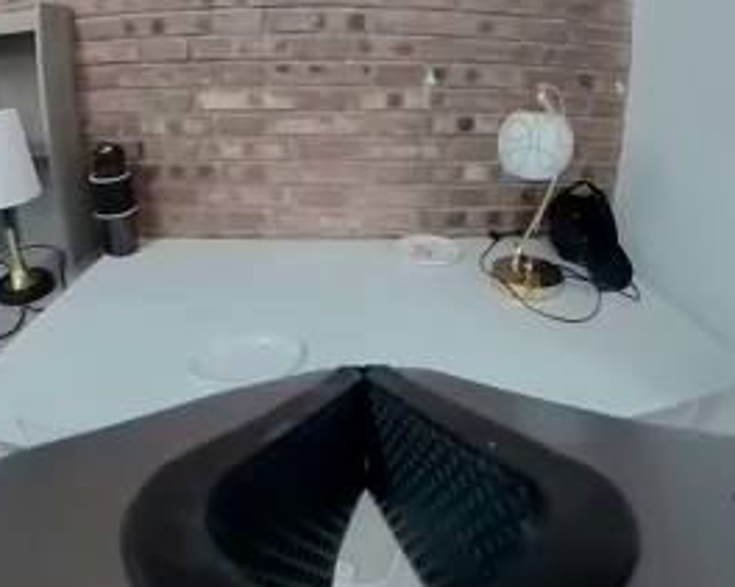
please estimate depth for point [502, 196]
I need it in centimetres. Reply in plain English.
In this image, the depth of point [502, 196] is roughly 100.2 cm.

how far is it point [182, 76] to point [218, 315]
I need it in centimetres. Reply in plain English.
Point [182, 76] and point [218, 315] are 53.9 cm apart.

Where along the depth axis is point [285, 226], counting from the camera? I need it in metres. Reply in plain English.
The distance from the camera to point [285, 226] is 1.002 m.

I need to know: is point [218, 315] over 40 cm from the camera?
yes

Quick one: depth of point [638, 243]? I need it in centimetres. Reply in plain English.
In this image, the depth of point [638, 243] is roughly 95.5 cm.

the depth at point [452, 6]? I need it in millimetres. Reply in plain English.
Looking through the camera, point [452, 6] is about 761 mm away.

